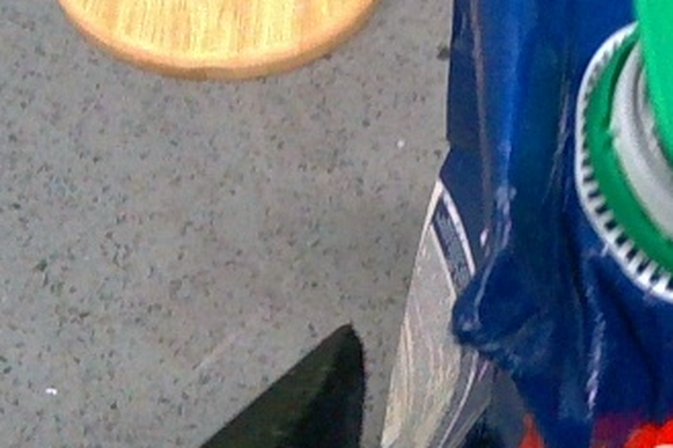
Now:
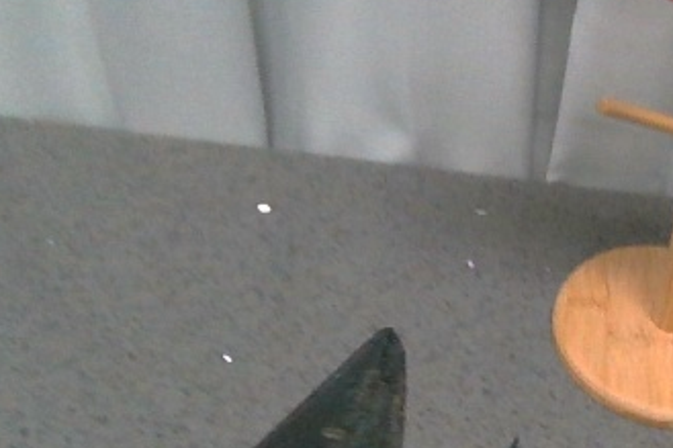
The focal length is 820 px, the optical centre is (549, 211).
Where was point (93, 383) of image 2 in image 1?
out of view
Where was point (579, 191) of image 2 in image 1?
out of view
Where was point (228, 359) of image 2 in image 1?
out of view
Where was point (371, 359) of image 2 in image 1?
on the gripper
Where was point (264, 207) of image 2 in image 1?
out of view
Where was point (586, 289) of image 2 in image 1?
out of view
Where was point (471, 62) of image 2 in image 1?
out of view
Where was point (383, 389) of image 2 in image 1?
on the gripper
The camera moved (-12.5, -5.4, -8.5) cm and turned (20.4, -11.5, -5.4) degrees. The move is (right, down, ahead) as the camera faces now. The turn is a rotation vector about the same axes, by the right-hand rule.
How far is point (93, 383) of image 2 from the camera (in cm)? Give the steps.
Same point in image 1: out of view, so can't triangulate
Depth ≈ 39.6 cm
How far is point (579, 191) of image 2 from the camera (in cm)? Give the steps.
Same point in image 1: out of view, so can't triangulate
Depth ≈ 56.7 cm
